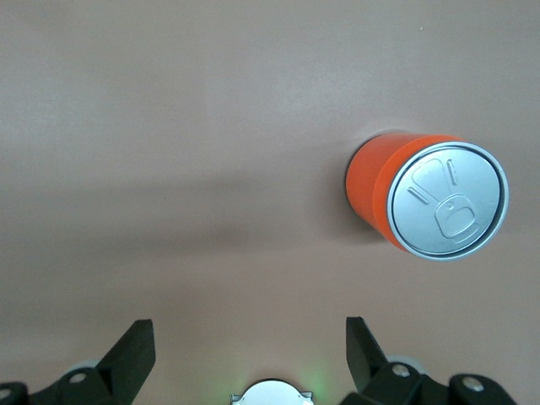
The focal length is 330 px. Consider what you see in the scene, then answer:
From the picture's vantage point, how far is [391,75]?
1.929 ft

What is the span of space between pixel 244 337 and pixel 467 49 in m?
0.71

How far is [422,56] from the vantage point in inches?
22.86

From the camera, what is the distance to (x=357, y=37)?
0.57 metres

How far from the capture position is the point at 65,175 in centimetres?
62.8

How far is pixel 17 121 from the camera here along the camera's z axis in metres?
0.60

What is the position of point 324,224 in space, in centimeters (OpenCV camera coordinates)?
(10.4, 4.2, 65.3)

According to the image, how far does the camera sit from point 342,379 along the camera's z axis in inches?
29.11

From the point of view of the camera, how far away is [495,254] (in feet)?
2.19

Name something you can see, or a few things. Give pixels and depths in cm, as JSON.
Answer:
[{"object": "orange can", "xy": [370, 191], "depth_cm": 49.0}, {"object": "brown table", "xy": [169, 127], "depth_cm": 60.9}, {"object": "grey lid", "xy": [446, 201], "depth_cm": 43.6}]

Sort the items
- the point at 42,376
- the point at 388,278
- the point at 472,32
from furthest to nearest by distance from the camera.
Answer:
the point at 42,376
the point at 388,278
the point at 472,32

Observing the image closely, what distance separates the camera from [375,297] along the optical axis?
69.0 centimetres

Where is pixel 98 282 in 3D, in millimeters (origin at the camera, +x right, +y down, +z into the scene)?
(-365, 165, 680)

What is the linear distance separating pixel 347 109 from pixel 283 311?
432 mm

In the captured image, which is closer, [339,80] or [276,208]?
[339,80]

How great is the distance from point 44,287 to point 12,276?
0.221ft

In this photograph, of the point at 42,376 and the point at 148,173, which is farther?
the point at 42,376

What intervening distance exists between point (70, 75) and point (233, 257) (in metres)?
0.45
